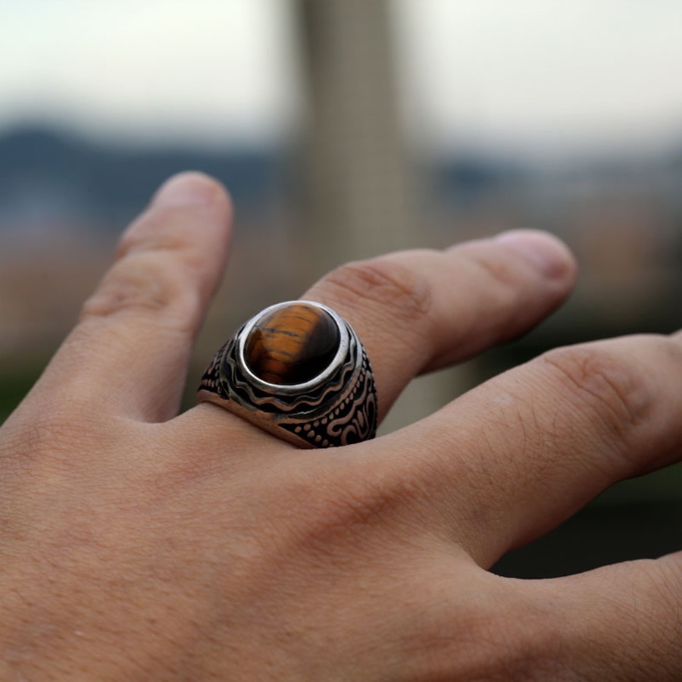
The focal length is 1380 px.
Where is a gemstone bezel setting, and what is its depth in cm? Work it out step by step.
Position in the image: (302, 385)
Opposite edges: (237, 359), (349, 341)
Span in the image = √((349 − 237)² + (359 − 341)²) = 113 px
True span ≈ 1.5 cm
Depth = focal length × true span / span in the image = 1380 × 1.5 / 113 = 18.3 cm
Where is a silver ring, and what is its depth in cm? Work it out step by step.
Position in the image: (297, 376)
Opposite edges: (218, 351), (376, 402)
Span in the image = √((376 − 218)² + (402 − 351)²) = 166 px
True span ≈ 2.2 cm
Depth = focal length × true span / span in the image = 1380 × 2.2 / 166 = 18.3 cm
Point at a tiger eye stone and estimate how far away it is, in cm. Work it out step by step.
Position in the image: (292, 344)
Opposite edges: (247, 364), (336, 326)
Span in the image = √((336 − 247)² + (364 − 326)²) = 97 px
True span ≈ 1.3 cm
Depth = focal length × true span / span in the image = 1380 × 1.3 / 97 = 18.5 cm
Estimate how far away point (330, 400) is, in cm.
18.1
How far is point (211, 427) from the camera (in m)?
0.186
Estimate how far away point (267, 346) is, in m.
0.181
